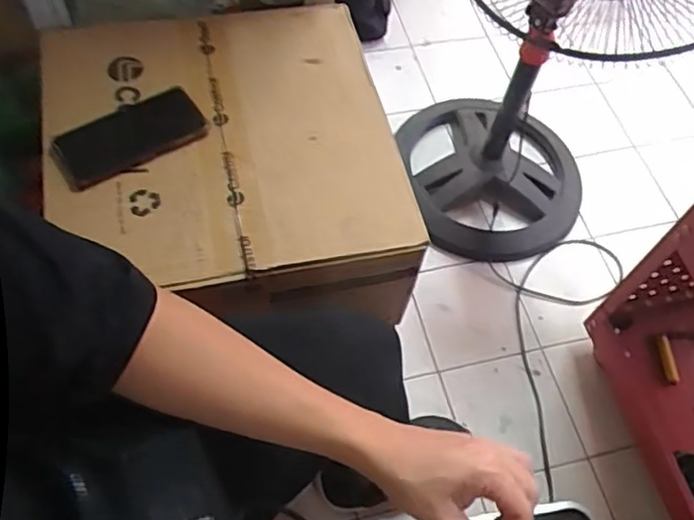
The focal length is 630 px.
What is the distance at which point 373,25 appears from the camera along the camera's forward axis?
1.57 meters

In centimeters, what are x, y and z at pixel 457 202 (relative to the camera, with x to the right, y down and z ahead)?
(22.8, -11.8, 130.7)

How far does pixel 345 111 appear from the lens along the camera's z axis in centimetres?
81.5

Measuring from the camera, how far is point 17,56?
111.9cm

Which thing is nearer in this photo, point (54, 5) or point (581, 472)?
point (54, 5)

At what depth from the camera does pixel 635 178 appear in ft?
4.57

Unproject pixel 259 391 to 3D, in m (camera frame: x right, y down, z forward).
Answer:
(-0.063, 0.095, 0.455)

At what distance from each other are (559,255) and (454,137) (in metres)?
0.35

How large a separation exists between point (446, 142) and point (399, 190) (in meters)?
0.70

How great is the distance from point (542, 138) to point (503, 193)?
179mm

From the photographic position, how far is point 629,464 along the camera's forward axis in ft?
3.53

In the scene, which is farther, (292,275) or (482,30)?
(482,30)

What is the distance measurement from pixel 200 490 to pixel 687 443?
876mm

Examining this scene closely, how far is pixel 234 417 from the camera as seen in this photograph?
0.46m

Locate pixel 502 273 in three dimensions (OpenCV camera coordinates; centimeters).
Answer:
(30.5, 2.6, 124.5)

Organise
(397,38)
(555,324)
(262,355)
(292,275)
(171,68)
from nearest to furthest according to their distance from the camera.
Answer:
(262,355)
(292,275)
(171,68)
(555,324)
(397,38)

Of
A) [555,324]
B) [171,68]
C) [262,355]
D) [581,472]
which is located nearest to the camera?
[262,355]

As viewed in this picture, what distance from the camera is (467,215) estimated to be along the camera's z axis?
1.30m

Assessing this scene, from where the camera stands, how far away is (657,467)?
104.8 cm

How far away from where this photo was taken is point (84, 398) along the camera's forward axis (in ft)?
1.40

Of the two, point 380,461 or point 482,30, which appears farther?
point 482,30

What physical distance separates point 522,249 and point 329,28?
617 mm

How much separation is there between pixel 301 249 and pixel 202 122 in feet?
0.71
